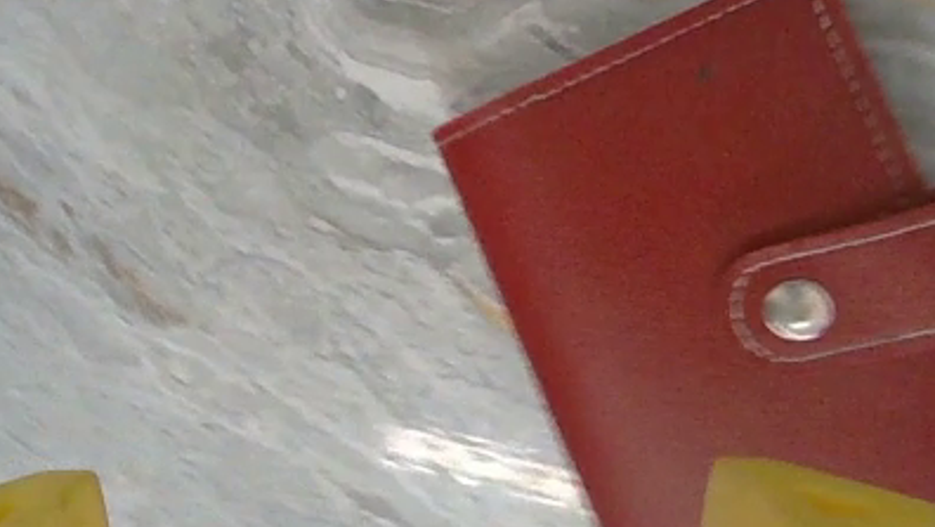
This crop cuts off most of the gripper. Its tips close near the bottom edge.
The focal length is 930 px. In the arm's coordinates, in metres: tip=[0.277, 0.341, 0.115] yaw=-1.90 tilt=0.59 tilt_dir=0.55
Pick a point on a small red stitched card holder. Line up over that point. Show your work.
Small red stitched card holder: pixel (730, 265)
Spot straight below the gripper: (612, 321)
Error right in the picture: about 0.020 m
Error up in the picture: about 0.011 m
Picture right, in the arm's axes = (cos(yaw), sin(yaw)) = (cos(-1.90), sin(-1.90)) = (-0.323, -0.946)
Picture up, in the arm's axes = (-sin(yaw), cos(yaw)) = (0.946, -0.323)
Move = error right * picture right + error up * picture up = 0.020 * (-0.323, -0.946) + 0.011 * (0.946, -0.323) = (0.004, -0.022) m
New position = tip + move = (0.277, 0.341) + (0.004, -0.022) = (0.281, 0.319) m
Distance to move = sqrt(0.004^2 + (-0.022)^2) = 0.022 m
Lined up already (within 0.02 m)? 0.022 >= 0.02, so no
